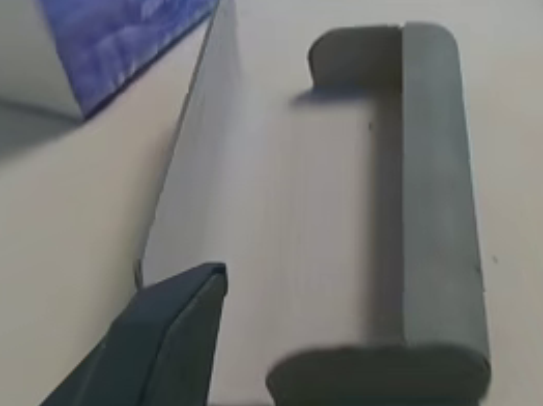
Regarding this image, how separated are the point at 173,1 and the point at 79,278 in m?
0.147

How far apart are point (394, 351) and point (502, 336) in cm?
4.7

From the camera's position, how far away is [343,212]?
282 millimetres

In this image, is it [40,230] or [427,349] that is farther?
[40,230]

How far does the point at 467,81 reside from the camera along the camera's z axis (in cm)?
33.1

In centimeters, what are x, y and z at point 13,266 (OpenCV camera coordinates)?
(-8.7, 2.2, 29.1)

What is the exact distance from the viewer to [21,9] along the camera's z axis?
318 mm

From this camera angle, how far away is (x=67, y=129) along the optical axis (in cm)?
34.8

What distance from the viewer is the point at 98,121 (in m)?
0.349

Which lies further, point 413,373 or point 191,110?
point 191,110

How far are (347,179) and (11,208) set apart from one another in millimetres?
124

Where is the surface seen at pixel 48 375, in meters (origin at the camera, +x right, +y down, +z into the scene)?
(-0.066, 0.052, 0.252)

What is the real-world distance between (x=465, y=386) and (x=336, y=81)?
160mm

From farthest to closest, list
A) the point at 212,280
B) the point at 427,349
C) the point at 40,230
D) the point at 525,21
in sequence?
the point at 525,21 → the point at 40,230 → the point at 427,349 → the point at 212,280

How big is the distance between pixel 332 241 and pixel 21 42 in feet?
0.484

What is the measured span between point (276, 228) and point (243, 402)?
0.071m

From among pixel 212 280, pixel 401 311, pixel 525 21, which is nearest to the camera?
pixel 212 280

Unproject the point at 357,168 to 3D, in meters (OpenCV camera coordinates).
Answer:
(0.032, -0.012, 0.297)

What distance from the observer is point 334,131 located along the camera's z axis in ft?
1.037

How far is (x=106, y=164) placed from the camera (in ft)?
1.071

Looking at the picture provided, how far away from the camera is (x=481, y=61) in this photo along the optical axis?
34.0 cm

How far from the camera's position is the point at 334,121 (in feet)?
1.052
